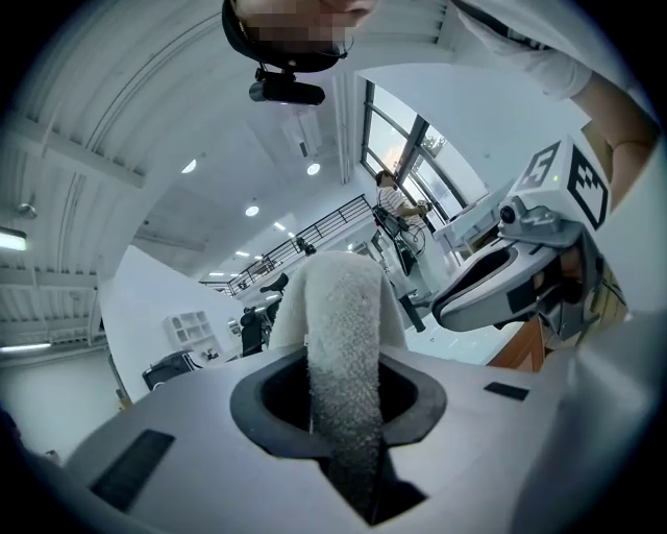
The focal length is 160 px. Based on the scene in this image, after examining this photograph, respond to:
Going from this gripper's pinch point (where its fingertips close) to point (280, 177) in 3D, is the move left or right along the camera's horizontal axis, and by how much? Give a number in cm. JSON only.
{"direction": "left", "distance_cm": 207.9}

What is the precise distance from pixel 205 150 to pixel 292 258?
16.557 ft

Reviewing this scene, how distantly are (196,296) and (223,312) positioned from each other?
98.2cm

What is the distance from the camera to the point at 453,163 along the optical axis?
103.43 inches

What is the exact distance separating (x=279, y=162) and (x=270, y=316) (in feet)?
18.545

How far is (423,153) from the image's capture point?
3.217 metres

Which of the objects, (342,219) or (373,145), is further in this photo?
(342,219)

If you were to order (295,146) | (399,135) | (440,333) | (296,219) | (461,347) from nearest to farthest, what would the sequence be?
1. (461,347)
2. (440,333)
3. (399,135)
4. (295,146)
5. (296,219)

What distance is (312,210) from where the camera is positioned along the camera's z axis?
23.367 feet

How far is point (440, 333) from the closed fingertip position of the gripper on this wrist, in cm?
64.9

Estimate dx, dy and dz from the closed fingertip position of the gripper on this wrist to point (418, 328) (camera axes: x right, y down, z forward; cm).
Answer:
(37.7, 23.0, 51.8)

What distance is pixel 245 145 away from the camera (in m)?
3.764

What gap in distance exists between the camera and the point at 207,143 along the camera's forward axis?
297.3 centimetres

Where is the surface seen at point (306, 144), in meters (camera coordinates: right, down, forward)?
(-0.920, -4.313, 4.771)

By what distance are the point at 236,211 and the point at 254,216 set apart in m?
0.903

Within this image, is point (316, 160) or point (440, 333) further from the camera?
point (316, 160)

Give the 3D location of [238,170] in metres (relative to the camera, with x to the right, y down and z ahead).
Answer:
(-3.195, -3.201, 4.375)

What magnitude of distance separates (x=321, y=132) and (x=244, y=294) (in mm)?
7127

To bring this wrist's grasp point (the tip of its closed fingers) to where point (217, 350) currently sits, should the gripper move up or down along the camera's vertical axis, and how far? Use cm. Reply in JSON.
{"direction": "down", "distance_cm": 199.8}

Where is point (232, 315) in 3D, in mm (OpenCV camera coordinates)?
(-3205, 1625, 4435)

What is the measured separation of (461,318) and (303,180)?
24.335 ft

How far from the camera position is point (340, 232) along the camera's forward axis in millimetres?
6662

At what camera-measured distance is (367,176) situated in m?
6.151

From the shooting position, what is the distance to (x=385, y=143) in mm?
4248

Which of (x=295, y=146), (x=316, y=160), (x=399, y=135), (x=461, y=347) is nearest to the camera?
(x=461, y=347)

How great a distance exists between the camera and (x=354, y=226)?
21.710 feet

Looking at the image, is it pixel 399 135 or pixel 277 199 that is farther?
pixel 277 199
